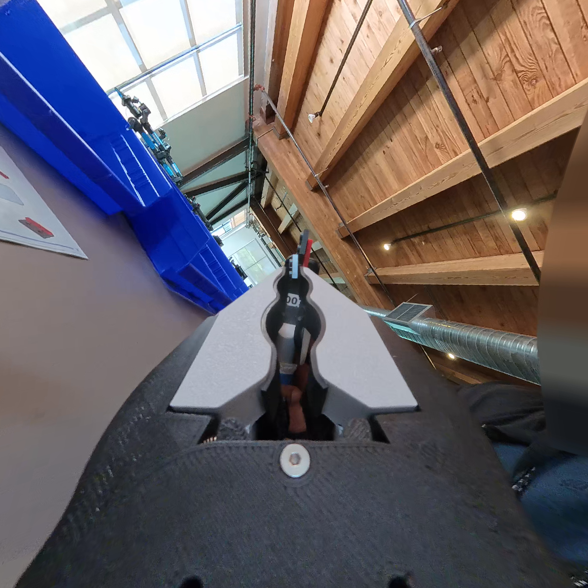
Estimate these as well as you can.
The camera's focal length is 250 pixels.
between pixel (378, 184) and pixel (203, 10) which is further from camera pixel (378, 184)
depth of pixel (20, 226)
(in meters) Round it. 0.2 metres
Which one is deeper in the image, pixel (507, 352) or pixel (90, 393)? pixel (507, 352)
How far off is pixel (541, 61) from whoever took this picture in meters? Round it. 1.7 metres
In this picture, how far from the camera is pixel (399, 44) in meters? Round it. 2.1 metres
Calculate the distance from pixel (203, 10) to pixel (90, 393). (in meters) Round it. 4.3 metres
